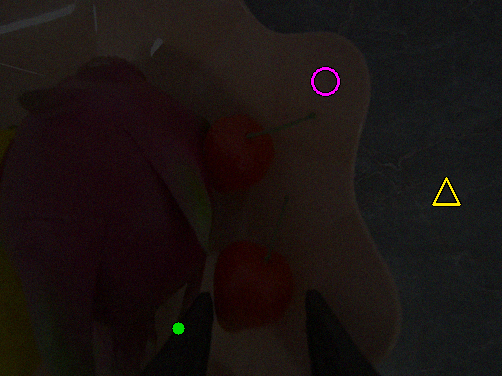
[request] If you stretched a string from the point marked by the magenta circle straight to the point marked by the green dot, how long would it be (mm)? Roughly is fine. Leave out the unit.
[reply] 106
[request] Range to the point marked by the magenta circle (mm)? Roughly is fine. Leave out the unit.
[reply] 91
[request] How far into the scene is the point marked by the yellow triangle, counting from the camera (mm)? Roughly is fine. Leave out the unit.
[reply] 143
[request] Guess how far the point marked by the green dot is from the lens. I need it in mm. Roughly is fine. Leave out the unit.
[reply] 72
